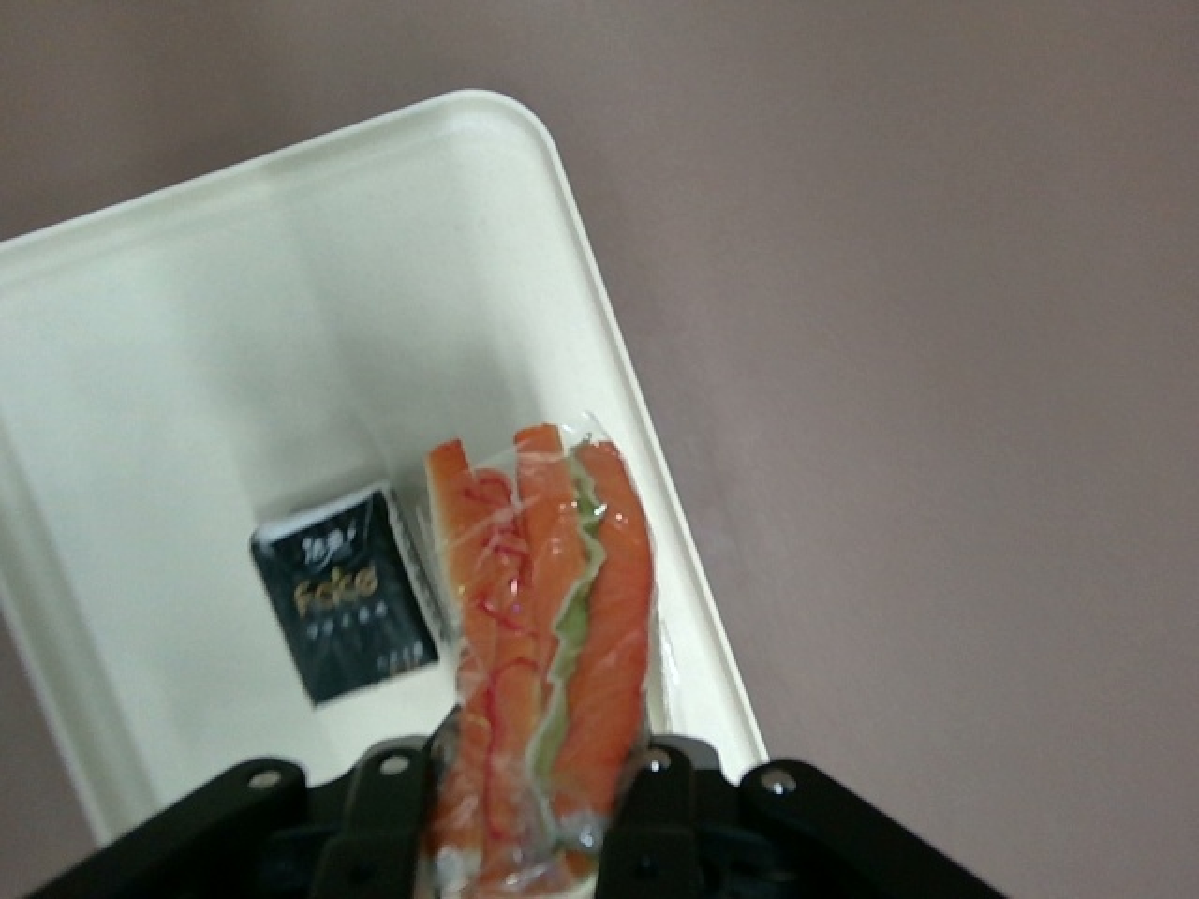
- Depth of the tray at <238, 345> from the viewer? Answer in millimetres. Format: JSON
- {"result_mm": 295}
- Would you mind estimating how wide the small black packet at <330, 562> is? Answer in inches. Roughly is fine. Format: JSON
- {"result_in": 2}
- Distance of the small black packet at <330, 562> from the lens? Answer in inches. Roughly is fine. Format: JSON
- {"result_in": 11}
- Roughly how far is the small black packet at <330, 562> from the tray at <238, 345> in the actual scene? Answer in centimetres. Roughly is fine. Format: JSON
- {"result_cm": 10}
